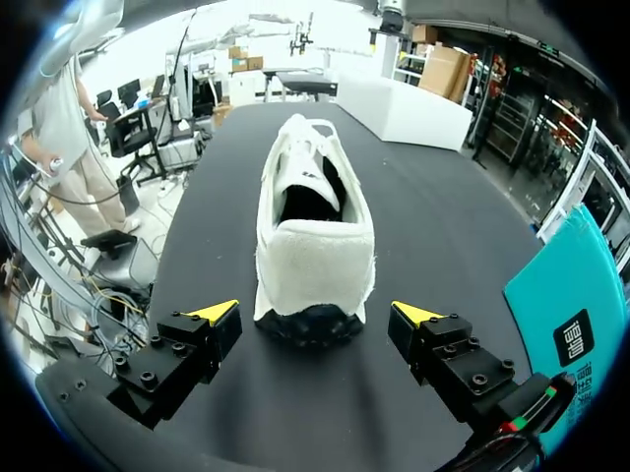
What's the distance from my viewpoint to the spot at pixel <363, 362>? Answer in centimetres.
The camera is 14.1 cm from the spot at pixel <363, 362>.
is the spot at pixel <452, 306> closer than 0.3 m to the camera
Yes
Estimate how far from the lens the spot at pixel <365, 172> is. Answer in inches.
Somewhere near 13.2 in.
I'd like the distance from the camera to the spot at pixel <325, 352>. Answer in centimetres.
The depth is 14.7 cm.
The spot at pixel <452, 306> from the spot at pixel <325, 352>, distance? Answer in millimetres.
roughly 141 mm
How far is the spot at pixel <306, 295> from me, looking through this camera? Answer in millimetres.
106 mm, roughly.
